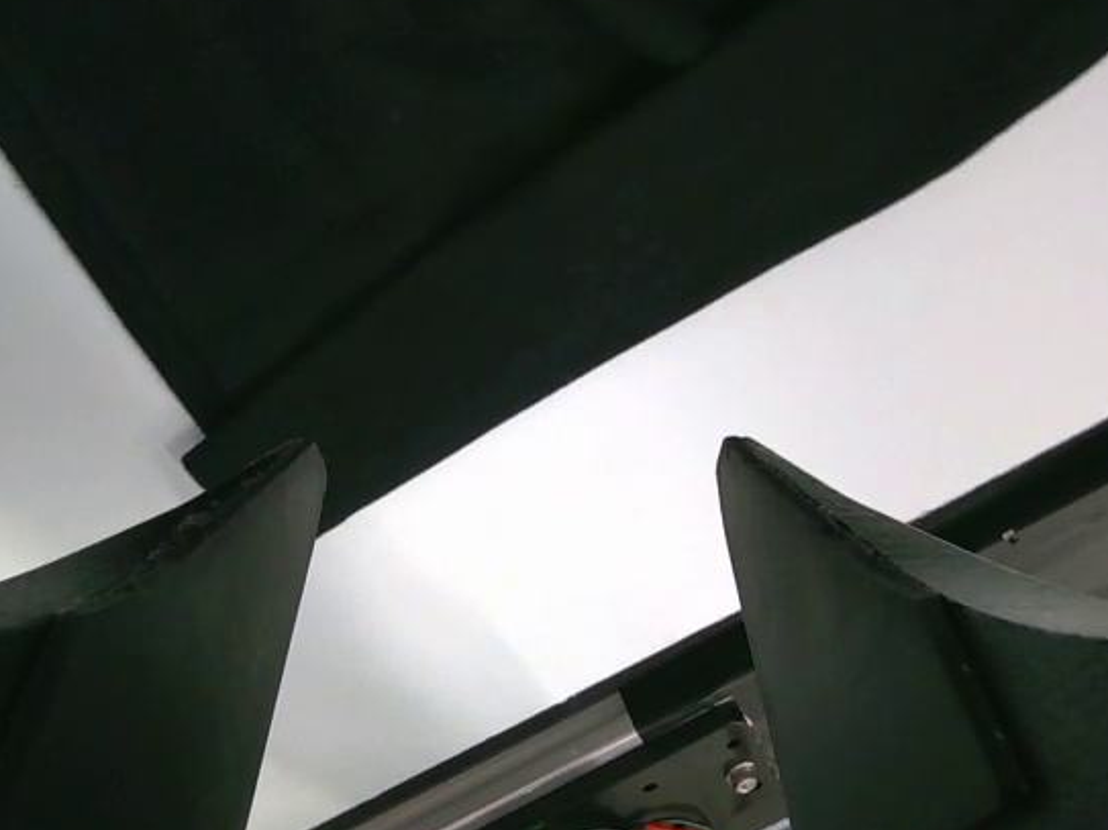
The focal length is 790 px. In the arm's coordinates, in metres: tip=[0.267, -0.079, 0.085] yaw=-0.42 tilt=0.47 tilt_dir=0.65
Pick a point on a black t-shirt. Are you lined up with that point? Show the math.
Black t-shirt: pixel (478, 117)
Going straight down, the gripper lands at: (452, 316)
Gap right in the picture ~ 0.009 m
Gap up in the picture ~ 0.051 m
Picture right, in the arm's axes = (cos(yaw), sin(yaw)) = (cos(-0.42), sin(-0.42)) = (0.913, -0.408)
Picture up, in the arm's axes = (-sin(yaw), cos(yaw)) = (0.408, 0.913)
Move = gap right * picture right + gap up * picture up = 0.009 * (0.913, -0.408) + 0.051 * (0.408, 0.913) = (0.029, 0.043) m
New position = tip + move = (0.267, -0.079) + (0.029, 0.043) = (0.296, -0.036) m
Length of the move = sqrt(0.029**2 + 0.043**2) = 0.052 m
Lined up (within 0.02 m)? 0.052 >= 0.02, so no
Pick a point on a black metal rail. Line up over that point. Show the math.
Black metal rail: pixel (1033, 496)
Going straight down, the gripper lands at: (452, 316)
Gap right in the picture ~ 0.238 m
Gap up in the picture ~ -0.112 m
Picture right, in the arm's axes = (cos(yaw), sin(yaw)) = (cos(-0.42), sin(-0.42)) = (0.913, -0.408)
Picture up, in the arm's axes = (-sin(yaw), cos(yaw)) = (0.408, 0.913)
Move = gap right * picture right + gap up * picture up = 0.238 * (0.913, -0.408) + (-0.112) * (0.408, 0.913) = (0.172, -0.199) m
New position = tip + move = (0.267, -0.079) + (0.172, -0.199) = (0.439, -0.278) m
Length of the move = sqrt(0.172**2 + (-0.199)**2) = 0.263 m
Lined up already (within 0.02 m)? 0.263 >= 0.02, so no
